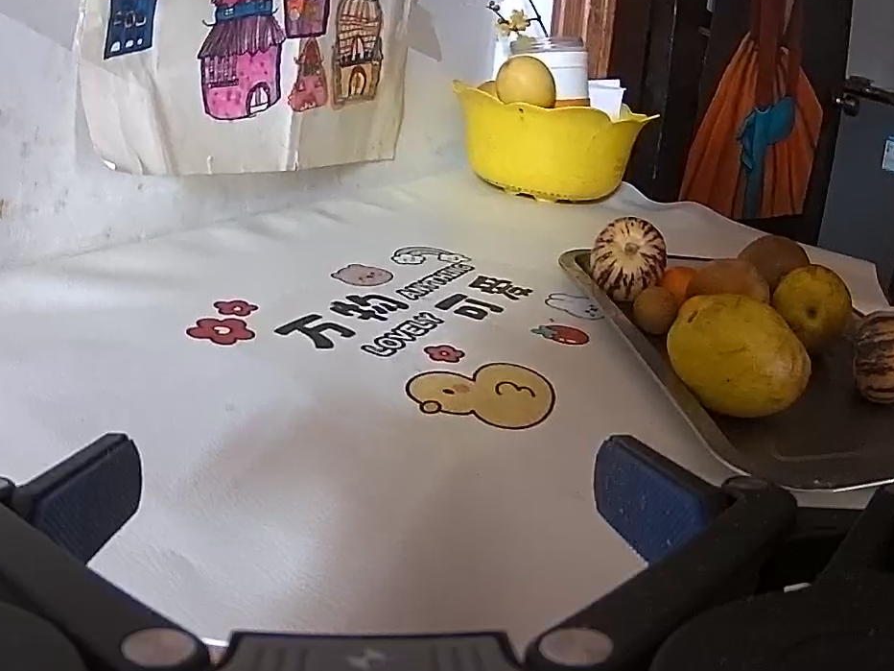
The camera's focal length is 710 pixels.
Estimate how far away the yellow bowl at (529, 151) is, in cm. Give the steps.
Actual size ≈ 16.5 cm
Edge pixels: (466, 135), (629, 159)
Apparent size = √((629 - 466)² + (159 - 135)²) = 165 px
Distance from the camera = focal length × actual size / apparent size = 710 × 16.5 / 165 = 71.0 cm
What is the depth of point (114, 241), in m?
0.426
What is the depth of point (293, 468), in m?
0.230
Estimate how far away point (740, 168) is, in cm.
114.7
